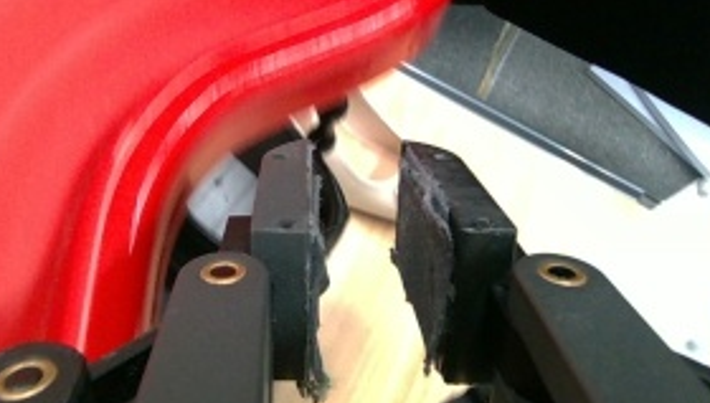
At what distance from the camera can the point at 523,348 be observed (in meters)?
0.075

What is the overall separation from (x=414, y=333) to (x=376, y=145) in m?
0.176

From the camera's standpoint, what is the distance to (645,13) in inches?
37.24

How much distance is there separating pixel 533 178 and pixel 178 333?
528 millimetres

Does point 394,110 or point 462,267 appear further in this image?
point 394,110

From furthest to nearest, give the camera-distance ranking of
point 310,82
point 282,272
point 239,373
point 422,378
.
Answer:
point 422,378 > point 310,82 > point 282,272 > point 239,373

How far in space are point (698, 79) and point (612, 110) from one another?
49.5 centimetres

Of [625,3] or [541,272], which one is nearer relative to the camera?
[541,272]

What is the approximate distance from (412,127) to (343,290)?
7.33 inches

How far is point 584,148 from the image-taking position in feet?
4.638

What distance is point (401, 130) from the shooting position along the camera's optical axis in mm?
538

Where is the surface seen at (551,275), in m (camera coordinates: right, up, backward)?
(0.026, -0.010, -0.076)

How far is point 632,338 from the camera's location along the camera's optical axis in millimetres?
64

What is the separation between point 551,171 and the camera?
0.563 m

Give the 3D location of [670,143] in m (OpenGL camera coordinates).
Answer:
(0.786, 0.148, -1.451)

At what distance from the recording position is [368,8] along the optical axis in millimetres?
139

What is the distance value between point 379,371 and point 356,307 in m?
0.050

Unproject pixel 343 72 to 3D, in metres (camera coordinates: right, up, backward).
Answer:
(-0.003, 0.033, -0.141)

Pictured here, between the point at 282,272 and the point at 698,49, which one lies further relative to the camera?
the point at 698,49

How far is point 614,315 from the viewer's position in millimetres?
68

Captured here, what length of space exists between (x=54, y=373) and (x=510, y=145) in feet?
1.799

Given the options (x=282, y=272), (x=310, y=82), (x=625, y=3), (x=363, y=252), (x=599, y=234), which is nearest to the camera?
(x=282, y=272)

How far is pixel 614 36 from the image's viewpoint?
3.322 ft
